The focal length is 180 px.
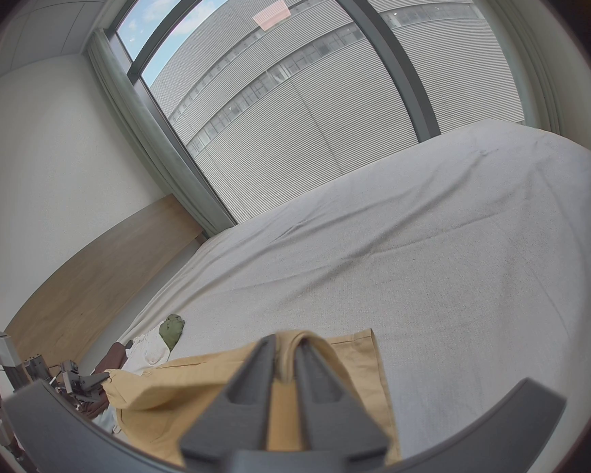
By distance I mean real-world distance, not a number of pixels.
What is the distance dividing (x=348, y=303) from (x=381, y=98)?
3.381 ft

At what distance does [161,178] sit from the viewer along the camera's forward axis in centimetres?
105.8

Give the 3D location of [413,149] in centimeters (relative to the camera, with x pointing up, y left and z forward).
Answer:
(36.9, -50.6, 63.1)

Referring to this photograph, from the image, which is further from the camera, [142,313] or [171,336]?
[142,313]

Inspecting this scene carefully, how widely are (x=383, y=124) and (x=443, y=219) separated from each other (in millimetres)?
822

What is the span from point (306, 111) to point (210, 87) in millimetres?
648

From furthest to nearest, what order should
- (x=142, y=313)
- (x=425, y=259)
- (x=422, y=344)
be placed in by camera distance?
(x=142, y=313)
(x=425, y=259)
(x=422, y=344)

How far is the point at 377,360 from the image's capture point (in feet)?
0.479

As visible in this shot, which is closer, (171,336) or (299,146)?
(171,336)

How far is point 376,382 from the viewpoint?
0.127m

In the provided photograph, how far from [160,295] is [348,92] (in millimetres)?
1428

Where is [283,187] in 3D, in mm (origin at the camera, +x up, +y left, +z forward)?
(307, 75, 1091)

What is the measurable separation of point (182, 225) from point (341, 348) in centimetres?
132.1

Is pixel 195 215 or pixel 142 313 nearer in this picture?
pixel 142 313

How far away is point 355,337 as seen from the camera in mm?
180

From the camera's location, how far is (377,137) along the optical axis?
84.2 cm

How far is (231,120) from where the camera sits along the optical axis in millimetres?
939

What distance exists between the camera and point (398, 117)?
2.513ft

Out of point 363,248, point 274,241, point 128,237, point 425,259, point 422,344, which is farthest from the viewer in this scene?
point 128,237

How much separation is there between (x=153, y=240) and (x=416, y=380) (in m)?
1.302

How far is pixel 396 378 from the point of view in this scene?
0.122m

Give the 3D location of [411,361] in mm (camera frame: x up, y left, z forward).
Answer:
(-116, -113, 128)

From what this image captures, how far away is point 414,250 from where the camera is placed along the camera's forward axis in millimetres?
239
